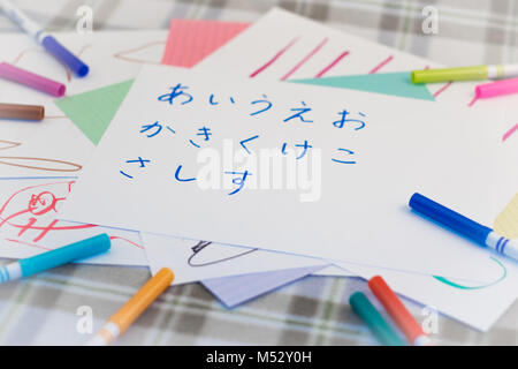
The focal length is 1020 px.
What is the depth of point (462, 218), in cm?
61.5
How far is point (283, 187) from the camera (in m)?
0.647
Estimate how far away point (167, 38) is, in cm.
80.1
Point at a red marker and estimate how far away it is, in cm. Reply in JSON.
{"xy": [398, 311], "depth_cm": 57.0}
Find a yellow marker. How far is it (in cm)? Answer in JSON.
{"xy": [132, 308], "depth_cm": 56.9}
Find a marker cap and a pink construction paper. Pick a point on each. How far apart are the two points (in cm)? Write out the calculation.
Marker cap: at (449, 218), depth ≈ 61.7 cm
Pink construction paper: at (197, 39), depth ≈ 79.8 cm
Offset in the image plane ≈ 21.2 cm
Depth offset = 79.8 − 61.7 = 18.1 cm
Total distance = √(offset in the image plane² + depth offset²) = √(21.2² + 18.1²) = 27.9 cm
